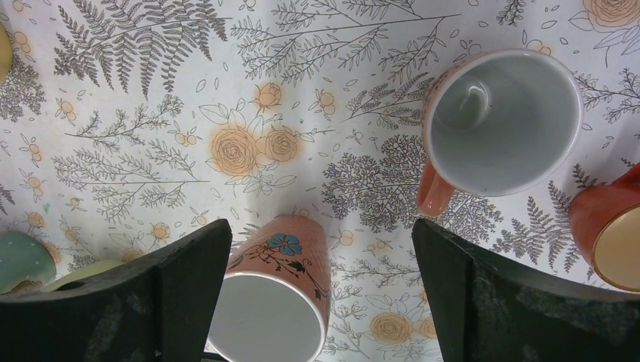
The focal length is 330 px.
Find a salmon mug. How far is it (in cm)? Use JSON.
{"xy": [503, 115], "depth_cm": 20.8}
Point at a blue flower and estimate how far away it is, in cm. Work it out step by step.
Position in the image: (283, 241)
Edge pixels: (267, 240), (301, 247)
Apparent size = sqrt((301 - 267)^2 + (247 - 240)^2) = 35 px
Real size: about 2.3 cm
Depth = focal length * real size / apparent size = 330 * 2.3 / 35 = 21.7 cm
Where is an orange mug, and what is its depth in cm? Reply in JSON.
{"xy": [605, 205], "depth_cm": 20.3}
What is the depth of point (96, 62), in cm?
26.1
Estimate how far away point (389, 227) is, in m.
0.275
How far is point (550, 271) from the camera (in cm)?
26.7
